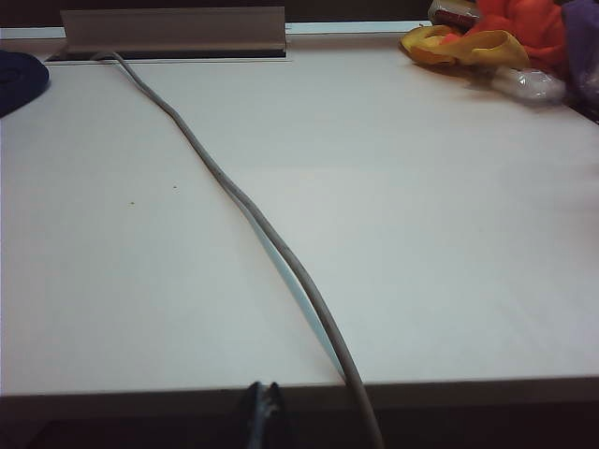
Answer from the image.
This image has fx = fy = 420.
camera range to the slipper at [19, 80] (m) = 0.514
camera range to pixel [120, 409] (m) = 0.219
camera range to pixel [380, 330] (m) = 0.245
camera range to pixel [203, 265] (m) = 0.292
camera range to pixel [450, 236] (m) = 0.314
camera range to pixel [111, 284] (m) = 0.278
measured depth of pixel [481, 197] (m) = 0.353
